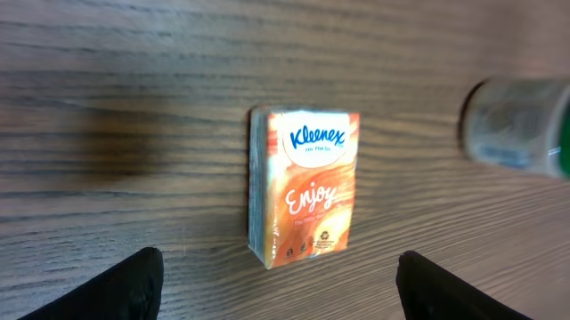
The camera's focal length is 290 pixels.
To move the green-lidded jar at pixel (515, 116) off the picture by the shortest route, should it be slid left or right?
right
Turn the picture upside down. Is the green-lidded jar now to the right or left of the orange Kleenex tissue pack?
left
